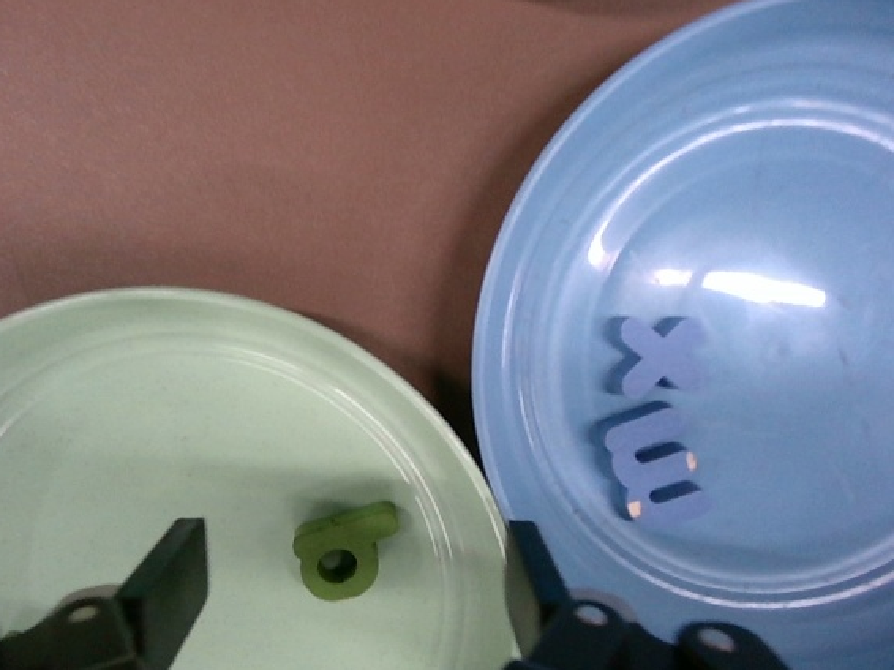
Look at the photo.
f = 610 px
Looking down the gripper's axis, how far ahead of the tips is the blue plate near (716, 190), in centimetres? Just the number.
2.3
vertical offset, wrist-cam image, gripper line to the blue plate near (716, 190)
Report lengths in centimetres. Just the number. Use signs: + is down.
-10.2
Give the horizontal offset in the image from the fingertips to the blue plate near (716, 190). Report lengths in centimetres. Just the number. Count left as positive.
-10.5
